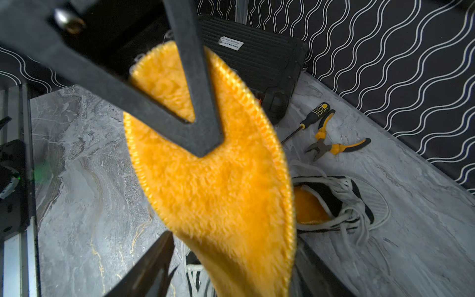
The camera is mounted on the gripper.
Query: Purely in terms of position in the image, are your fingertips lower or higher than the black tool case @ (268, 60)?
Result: lower
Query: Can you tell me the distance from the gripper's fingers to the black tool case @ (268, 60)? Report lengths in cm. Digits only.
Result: 42.9
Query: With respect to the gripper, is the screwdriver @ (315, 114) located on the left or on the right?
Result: right
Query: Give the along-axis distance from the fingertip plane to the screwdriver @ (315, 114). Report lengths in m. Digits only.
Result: 0.332
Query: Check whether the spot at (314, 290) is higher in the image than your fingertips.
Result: nope
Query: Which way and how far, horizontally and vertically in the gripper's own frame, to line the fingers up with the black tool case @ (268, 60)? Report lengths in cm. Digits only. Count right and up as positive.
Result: (9.3, 7.9)
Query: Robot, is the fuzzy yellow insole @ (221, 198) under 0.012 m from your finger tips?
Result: nope
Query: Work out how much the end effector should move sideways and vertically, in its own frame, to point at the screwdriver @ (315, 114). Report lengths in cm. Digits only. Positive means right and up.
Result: (20.5, -3.1)
